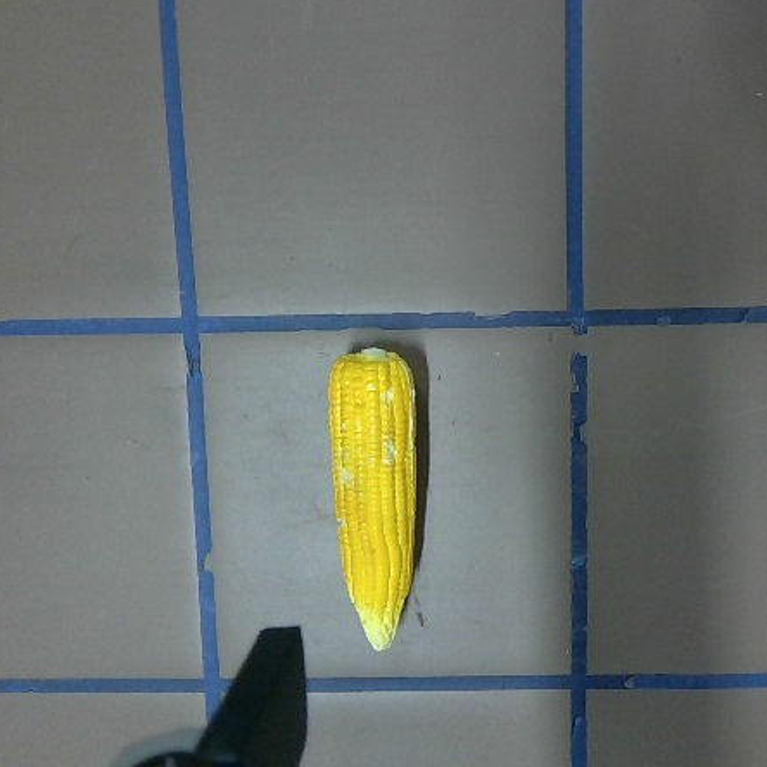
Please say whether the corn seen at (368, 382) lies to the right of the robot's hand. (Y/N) N
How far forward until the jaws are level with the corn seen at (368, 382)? 0.291 metres
